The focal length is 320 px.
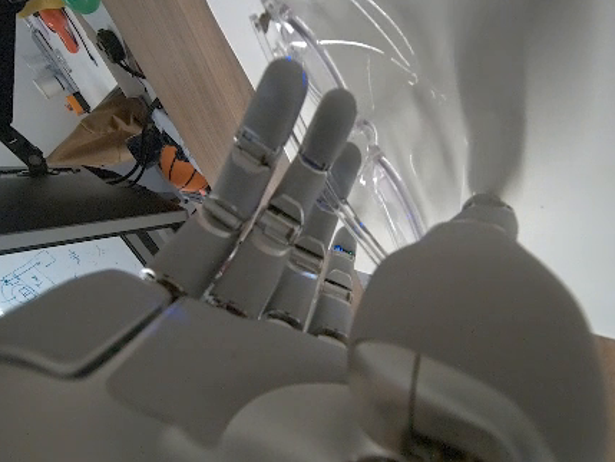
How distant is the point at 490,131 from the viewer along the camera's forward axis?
0.117 m

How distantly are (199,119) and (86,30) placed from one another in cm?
87.7

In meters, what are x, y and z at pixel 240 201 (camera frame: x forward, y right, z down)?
(0.102, -0.020, -0.008)

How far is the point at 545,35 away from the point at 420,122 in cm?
5.2

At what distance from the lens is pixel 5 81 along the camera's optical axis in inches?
23.90

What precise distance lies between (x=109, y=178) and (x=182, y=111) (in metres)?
0.475

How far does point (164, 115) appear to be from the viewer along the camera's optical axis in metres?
0.578

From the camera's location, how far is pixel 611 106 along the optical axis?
0.284ft

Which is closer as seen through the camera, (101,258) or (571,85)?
(571,85)

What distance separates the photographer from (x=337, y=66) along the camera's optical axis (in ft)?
0.490

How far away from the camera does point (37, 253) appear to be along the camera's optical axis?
5.127ft

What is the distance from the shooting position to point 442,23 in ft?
0.362

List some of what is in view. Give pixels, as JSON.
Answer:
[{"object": "clear-framed glasses", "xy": [316, 48]}]

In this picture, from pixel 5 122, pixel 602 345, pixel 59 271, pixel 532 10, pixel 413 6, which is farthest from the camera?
pixel 59 271

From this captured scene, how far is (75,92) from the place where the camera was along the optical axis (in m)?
1.617

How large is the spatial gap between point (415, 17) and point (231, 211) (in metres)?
0.092

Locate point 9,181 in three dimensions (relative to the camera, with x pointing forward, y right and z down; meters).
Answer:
(0.643, -0.546, -0.082)

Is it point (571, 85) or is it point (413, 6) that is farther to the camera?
point (413, 6)
